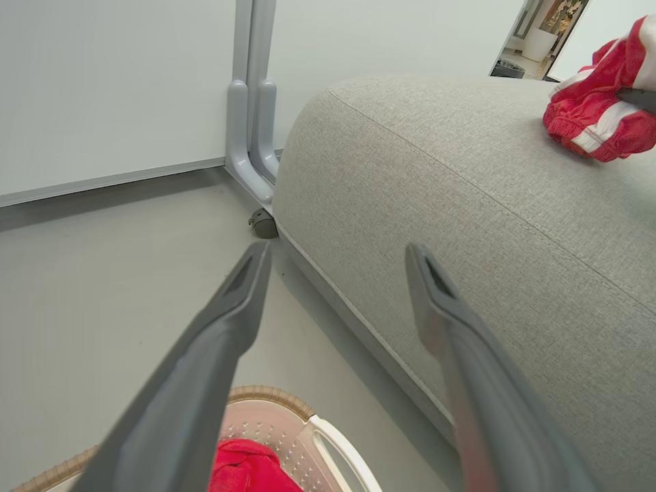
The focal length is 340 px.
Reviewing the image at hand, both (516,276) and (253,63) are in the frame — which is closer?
(516,276)

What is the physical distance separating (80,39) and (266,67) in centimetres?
30.9

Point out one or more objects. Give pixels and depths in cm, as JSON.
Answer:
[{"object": "dark castor", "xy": [263, 224], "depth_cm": 65.6}]

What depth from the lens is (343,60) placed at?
748 mm

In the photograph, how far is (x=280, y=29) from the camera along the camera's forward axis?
23.90 inches

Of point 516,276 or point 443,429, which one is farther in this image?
point 443,429

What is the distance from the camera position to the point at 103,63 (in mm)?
467

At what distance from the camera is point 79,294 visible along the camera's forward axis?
49.2 centimetres

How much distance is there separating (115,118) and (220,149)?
0.670 ft

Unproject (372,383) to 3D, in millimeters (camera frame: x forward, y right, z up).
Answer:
(502, 66, -204)

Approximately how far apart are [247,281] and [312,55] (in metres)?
0.726

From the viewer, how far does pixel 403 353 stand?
1.281 feet

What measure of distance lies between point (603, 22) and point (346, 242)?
401.0cm

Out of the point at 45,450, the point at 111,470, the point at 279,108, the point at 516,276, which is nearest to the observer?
the point at 111,470

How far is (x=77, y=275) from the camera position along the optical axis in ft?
1.685

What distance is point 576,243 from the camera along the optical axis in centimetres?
26.7

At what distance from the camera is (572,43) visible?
304.4cm

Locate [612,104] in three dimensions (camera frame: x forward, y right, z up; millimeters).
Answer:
(309, 275, 137)
